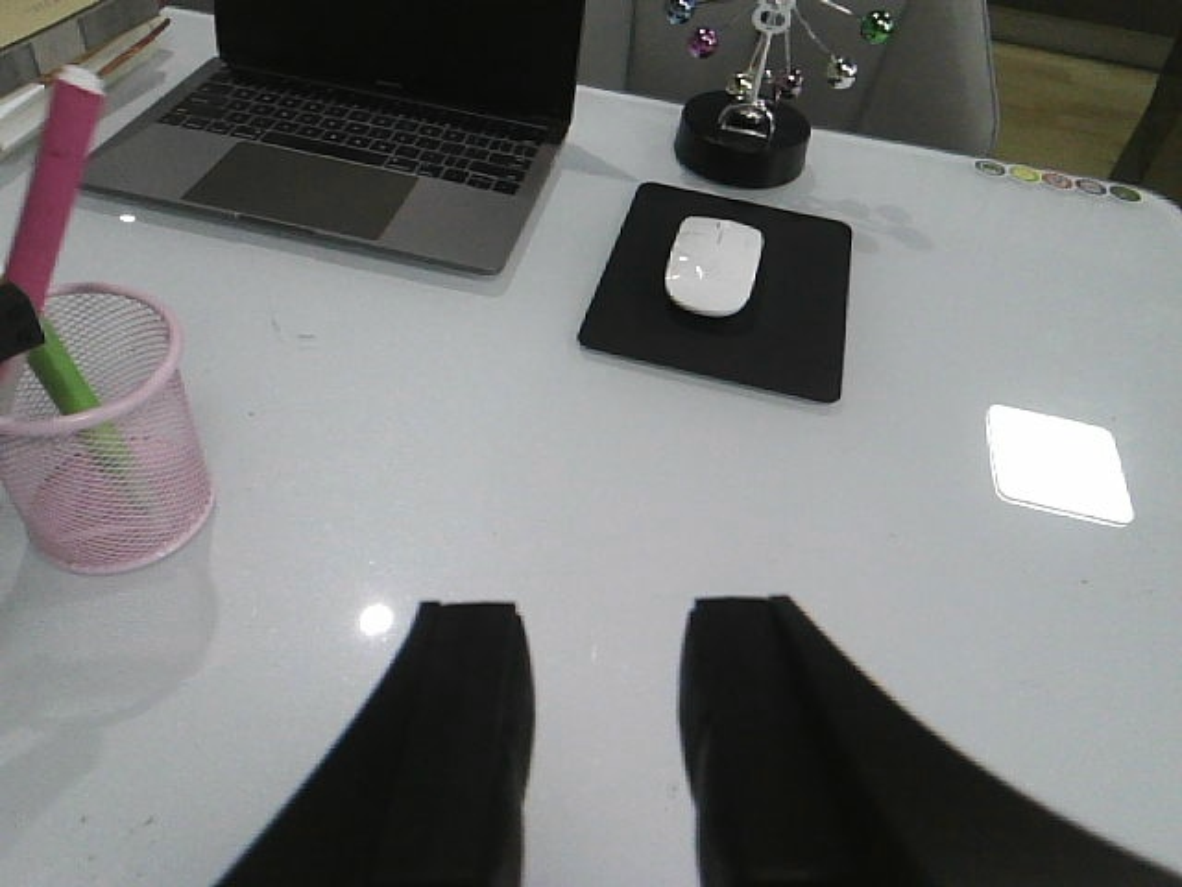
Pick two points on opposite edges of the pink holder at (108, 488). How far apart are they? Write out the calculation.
True span ~ 12.8 cm
Opposite edges: (67, 288), (123, 570)
Span in the image = sqrt((123 - 67)**2 + (570 - 288)**2) = 288 px
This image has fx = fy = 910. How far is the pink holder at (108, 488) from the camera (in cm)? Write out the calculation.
Distance from the camera = focal length * true span / span in the image = 910 * 12.8 / 288 = 40.4 cm
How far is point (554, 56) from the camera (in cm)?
71.1
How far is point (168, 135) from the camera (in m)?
0.666
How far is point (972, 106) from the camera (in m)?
0.813
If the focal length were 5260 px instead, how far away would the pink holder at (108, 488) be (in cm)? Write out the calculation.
Distance from the camera = focal length * true span / span in the image = 5260 * 12.8 / 288 = 233.8 cm
